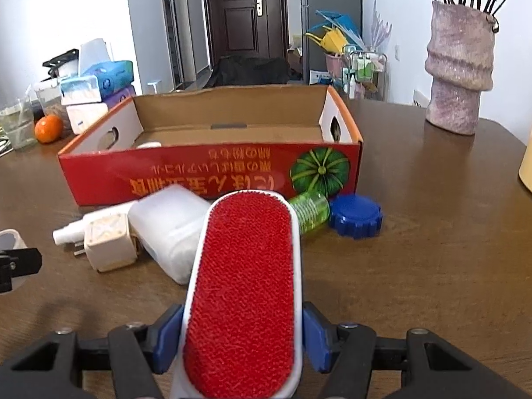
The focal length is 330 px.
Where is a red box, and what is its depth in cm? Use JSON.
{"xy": [281, 131], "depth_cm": 49.1}
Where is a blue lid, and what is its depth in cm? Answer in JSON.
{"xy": [356, 216], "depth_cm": 28.6}
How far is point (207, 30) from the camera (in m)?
4.102
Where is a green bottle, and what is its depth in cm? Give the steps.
Pixel: (310, 206)
Endpoints: (305, 192), (318, 226)
Span in pixels = √((318 - 305)² + (226 - 192)²) = 36 px
Real span ≈ 3.3 cm
Distance = focal length · real span / span in pixels = 330 · 3.3 / 36 = 30.2 cm
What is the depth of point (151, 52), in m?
2.788
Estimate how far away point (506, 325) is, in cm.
19.1
